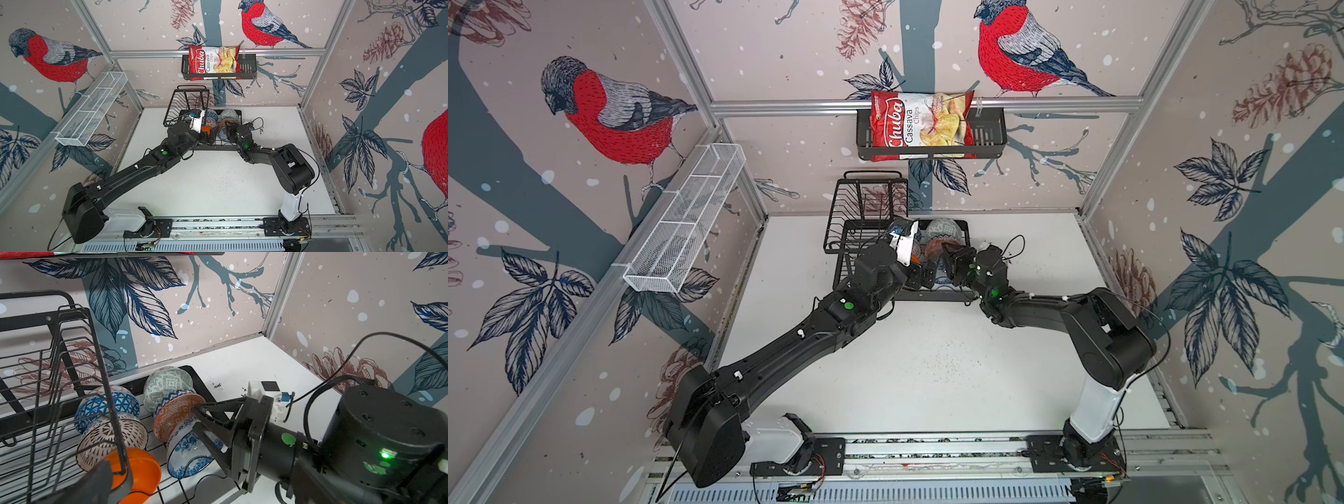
How much lateral travel brings the tool tip in line with the dish rack at pixel (3, 324)?
Answer:
Should be 10.4 inches to the left.
What's the approach distance from the fingertips to the dish rack at pixel (3, 324)?
Answer:
About 7.4 inches.
